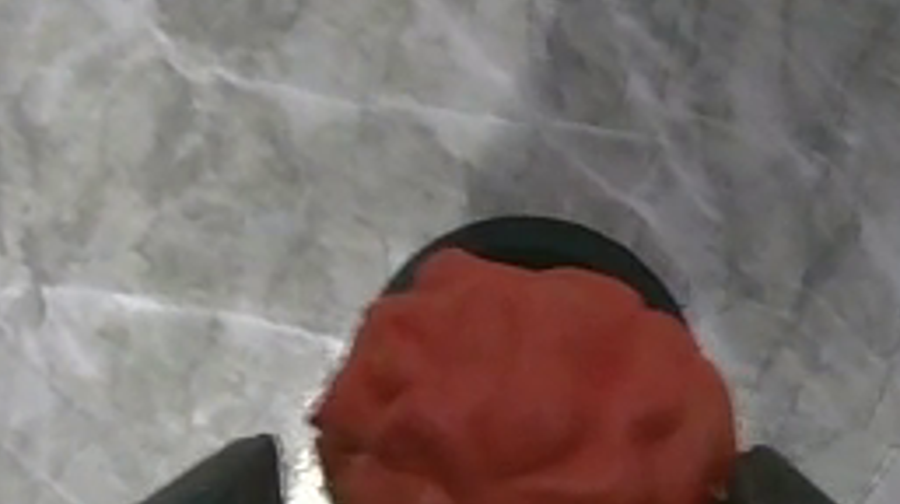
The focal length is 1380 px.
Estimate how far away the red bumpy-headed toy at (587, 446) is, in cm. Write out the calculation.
Actual span ≈ 4.1 cm
Opposite edges: (337, 369), (725, 489)
Span in the image = sqrt((725 - 337)^2 + (489 - 369)^2) = 406 px
Depth = focal length * actual span / span in the image = 1380 * 4.1 / 406 = 13.9 cm
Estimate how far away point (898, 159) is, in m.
0.17
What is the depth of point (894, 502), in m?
0.18
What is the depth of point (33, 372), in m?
0.20
